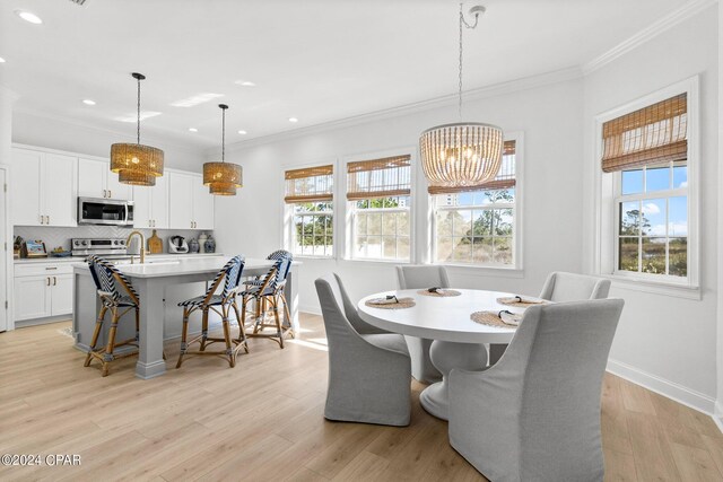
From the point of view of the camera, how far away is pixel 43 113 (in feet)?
15.6

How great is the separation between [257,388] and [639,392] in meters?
2.88

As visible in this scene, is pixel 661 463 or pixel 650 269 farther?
pixel 650 269

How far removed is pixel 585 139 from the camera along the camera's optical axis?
335 centimetres

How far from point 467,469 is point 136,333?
3.15 metres

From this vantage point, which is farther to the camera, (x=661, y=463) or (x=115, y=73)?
(x=115, y=73)

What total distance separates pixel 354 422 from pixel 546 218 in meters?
2.69

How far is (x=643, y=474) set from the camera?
1738 mm

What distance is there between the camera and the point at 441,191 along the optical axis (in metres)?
4.18

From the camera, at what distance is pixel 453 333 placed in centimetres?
171

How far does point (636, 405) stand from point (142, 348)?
3.70 metres

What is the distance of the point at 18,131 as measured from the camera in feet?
15.4

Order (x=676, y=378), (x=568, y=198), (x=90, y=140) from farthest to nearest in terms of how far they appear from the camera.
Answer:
(x=90, y=140), (x=568, y=198), (x=676, y=378)

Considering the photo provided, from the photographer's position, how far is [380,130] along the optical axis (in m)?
4.70

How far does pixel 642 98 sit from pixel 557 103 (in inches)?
30.3

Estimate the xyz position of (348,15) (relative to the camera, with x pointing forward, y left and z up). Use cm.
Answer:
(263, 10, 166)

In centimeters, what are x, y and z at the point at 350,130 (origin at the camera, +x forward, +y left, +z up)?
(496, 15, 154)

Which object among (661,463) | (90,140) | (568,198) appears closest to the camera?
(661,463)

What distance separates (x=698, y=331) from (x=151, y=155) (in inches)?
179

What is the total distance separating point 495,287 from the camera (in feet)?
12.6

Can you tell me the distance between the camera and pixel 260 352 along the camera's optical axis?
3.52 m

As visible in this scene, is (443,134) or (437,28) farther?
(437,28)

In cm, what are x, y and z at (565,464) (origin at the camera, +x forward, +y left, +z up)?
(155, -88, -97)
